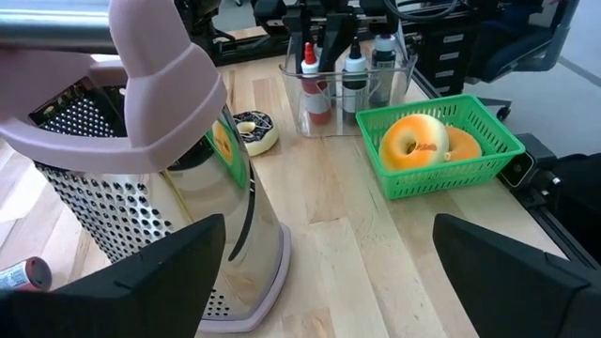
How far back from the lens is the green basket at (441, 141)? about 32 cm
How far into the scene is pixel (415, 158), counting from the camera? about 33 cm
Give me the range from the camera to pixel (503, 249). about 8 cm
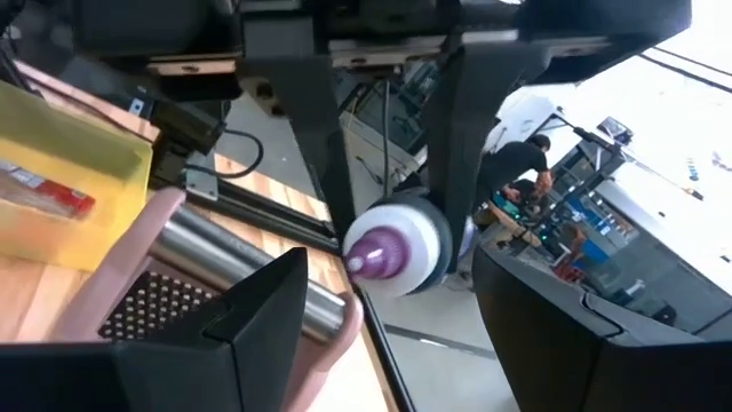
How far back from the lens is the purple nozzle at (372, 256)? about 10 cm
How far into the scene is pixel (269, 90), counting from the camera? about 12 cm
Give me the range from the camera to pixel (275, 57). about 11 cm
